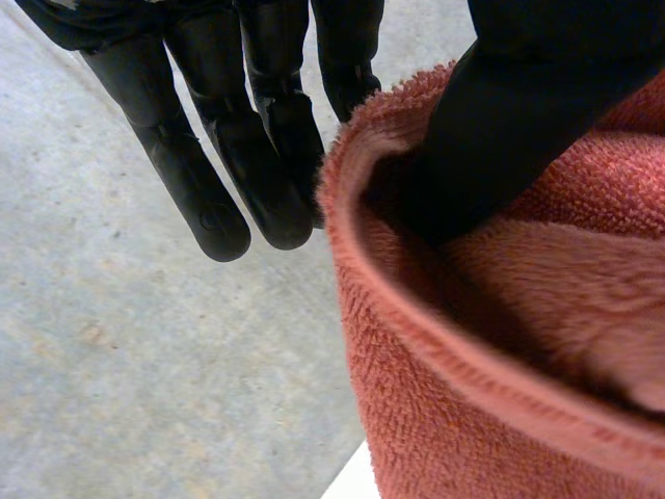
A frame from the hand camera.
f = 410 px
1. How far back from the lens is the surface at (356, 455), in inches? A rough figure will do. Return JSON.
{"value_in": 25}
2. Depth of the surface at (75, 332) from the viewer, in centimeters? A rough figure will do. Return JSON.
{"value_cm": 56}
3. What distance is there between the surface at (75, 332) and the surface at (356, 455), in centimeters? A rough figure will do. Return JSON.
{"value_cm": 45}
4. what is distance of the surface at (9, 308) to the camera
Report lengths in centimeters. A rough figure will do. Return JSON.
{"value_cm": 54}
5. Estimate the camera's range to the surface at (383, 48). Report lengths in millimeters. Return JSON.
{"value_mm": 761}
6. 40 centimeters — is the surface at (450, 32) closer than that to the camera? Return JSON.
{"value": false}
